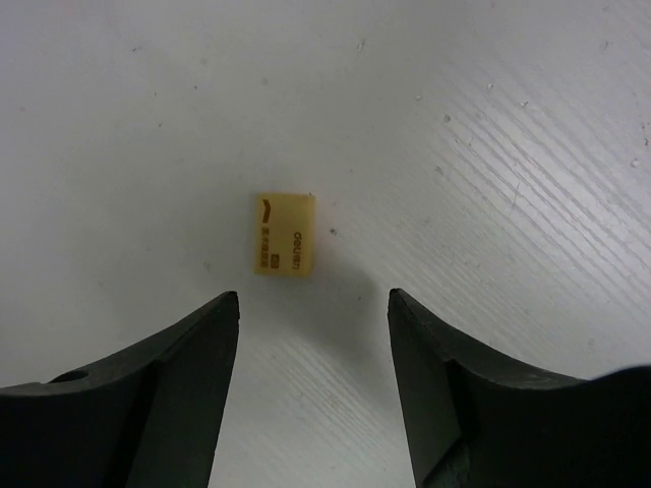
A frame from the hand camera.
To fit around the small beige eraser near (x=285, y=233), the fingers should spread 2.2 cm.
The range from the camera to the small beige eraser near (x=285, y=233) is 15.5 cm.
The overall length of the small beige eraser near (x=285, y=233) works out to 3.2 cm.
